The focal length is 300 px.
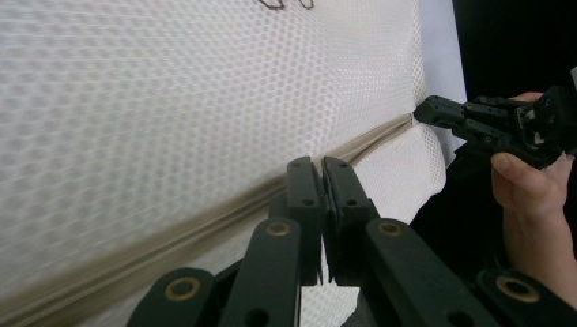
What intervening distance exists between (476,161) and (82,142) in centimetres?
35.8

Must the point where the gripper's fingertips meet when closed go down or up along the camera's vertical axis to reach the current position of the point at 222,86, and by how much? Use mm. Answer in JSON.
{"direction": "up", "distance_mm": 40}

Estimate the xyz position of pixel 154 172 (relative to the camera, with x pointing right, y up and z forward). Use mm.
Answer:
(-47, -3, 102)

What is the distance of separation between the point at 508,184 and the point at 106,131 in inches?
14.26

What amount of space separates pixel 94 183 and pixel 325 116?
11.8cm

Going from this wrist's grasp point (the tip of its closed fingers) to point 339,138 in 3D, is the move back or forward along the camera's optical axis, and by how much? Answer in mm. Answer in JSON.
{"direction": "forward", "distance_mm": 67}

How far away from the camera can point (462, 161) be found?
13.45 inches

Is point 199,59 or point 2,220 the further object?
point 199,59

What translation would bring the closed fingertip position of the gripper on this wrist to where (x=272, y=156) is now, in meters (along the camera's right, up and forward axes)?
(-0.016, 0.011, 0.016)

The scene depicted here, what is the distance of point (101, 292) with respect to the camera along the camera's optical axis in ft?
0.239

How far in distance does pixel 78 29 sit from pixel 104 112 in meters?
0.025

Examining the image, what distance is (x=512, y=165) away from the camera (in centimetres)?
26.6

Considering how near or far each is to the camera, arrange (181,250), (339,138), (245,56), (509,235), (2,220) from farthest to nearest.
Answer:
1. (509,235)
2. (339,138)
3. (245,56)
4. (181,250)
5. (2,220)

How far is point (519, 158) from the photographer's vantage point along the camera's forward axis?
267 millimetres

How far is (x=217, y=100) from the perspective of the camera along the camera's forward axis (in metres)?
0.121

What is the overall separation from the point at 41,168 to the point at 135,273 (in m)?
0.039

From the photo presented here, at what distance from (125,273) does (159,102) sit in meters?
0.057

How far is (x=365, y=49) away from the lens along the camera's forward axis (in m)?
0.210

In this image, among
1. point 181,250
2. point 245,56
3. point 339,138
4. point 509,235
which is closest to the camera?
point 181,250

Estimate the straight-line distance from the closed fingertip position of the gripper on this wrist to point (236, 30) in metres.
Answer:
0.074

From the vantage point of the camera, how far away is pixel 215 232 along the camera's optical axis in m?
0.097

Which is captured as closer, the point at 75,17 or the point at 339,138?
the point at 75,17

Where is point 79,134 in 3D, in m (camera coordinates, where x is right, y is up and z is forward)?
(-0.062, 0.009, 0.087)

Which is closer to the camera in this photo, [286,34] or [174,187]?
[174,187]

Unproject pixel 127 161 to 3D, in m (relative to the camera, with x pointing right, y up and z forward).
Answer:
(-0.053, 0.001, 0.096)

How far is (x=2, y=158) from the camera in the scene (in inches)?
2.93

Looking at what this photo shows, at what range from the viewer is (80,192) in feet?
0.279
